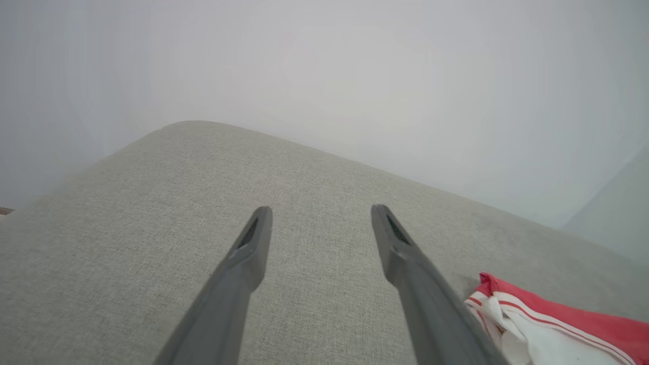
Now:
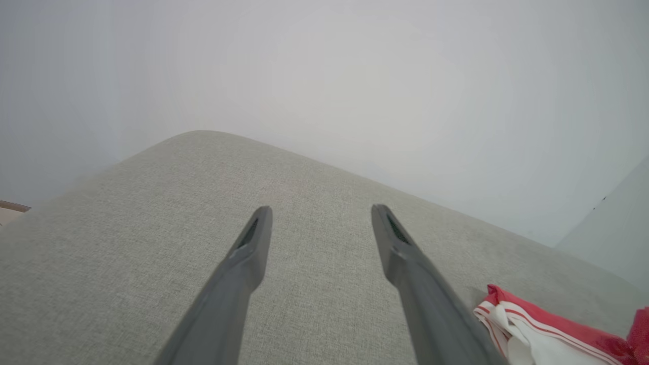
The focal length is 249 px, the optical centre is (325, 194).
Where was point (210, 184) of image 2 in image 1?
[199, 180]
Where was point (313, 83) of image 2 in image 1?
[308, 65]
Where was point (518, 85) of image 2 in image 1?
[528, 61]
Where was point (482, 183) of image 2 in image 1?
[489, 167]
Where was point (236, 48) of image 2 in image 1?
[223, 29]
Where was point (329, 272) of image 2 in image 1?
[333, 274]
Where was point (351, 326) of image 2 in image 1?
[358, 335]
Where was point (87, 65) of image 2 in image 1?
[66, 54]
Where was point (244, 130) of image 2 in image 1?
[236, 118]
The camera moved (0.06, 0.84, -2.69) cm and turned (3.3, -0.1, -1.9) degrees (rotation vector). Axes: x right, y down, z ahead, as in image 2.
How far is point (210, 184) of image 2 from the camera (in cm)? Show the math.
Same point in image 1: (199, 180)
Lens distortion: small
Without the rotation = (199, 180) rotated by (-3.3, 0.1, 1.9) degrees = (200, 190)
Shift in x = 200 - 210 = -10 px
Pixels from centre = 200 - 325 = -125 px
Depth = (focal length × move right - pixels from centre × move ahead) / shift = (249 × 0.06 - (-125) × (-2.69)) / (-10) = (14.94 - 336.25) / (-10) = -321.31 / (-10) = 32.1 cm
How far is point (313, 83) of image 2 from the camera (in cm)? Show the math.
Same point in image 1: (308, 65)
Lens distortion: small
Without the rotation = (308, 65) rotated by (-3.3, 0.1, 1.9) degrees = (313, 82)
Shift in y = 82 - 83 = -1 px, too small to triangulate
Depth ≈ 58.2 cm
